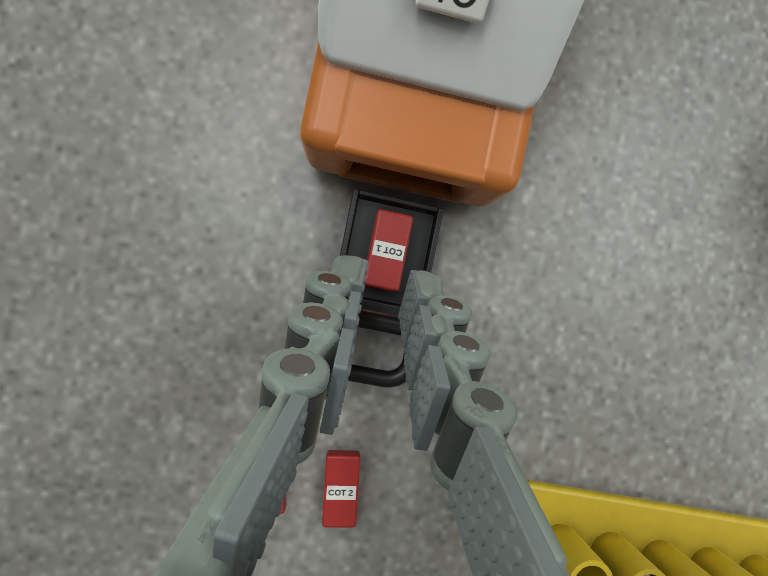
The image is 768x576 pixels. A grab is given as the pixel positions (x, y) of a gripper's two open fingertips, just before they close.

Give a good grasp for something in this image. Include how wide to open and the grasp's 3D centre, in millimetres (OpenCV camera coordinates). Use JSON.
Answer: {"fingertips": [[304, 485], [379, 484]], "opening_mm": 40, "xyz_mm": [-22, 105, 219]}

